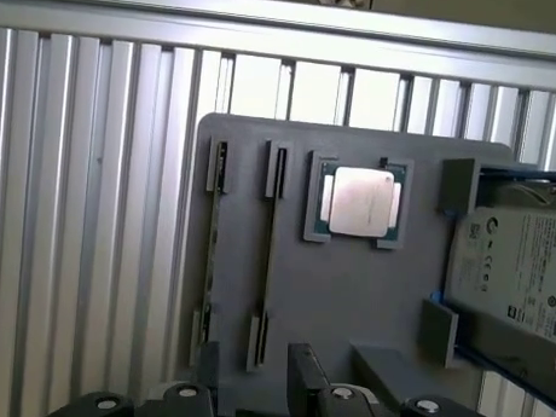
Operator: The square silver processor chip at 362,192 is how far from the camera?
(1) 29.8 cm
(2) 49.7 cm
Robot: 1
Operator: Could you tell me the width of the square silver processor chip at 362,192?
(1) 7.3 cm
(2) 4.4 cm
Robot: 2
